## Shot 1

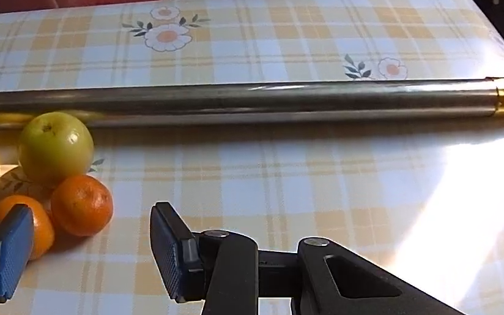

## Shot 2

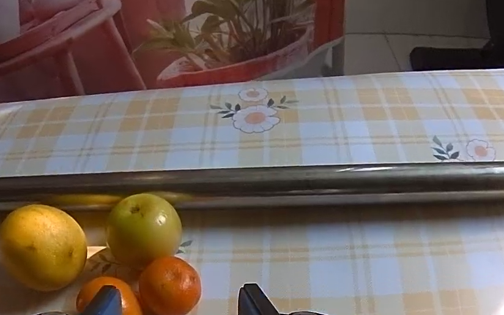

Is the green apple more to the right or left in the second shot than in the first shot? right
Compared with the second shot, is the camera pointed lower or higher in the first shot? lower
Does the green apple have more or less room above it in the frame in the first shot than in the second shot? less
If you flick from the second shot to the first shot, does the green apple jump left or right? left
